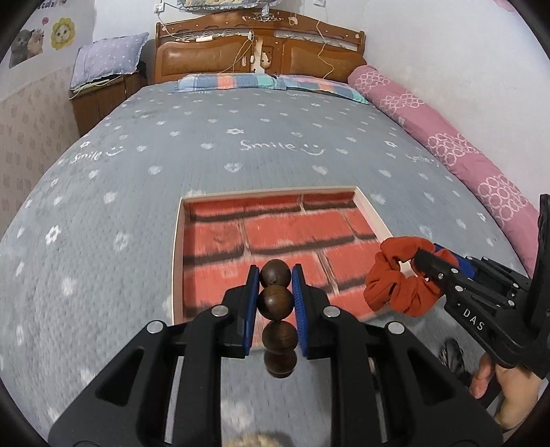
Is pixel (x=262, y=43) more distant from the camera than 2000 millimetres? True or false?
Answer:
False.
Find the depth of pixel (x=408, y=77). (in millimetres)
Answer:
998 millimetres.
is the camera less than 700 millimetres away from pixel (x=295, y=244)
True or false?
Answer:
True.
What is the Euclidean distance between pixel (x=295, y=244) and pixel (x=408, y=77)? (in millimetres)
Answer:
1506 millimetres.
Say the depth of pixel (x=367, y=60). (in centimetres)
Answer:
136.2 centimetres.
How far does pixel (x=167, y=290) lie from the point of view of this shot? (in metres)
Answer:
0.245 metres.
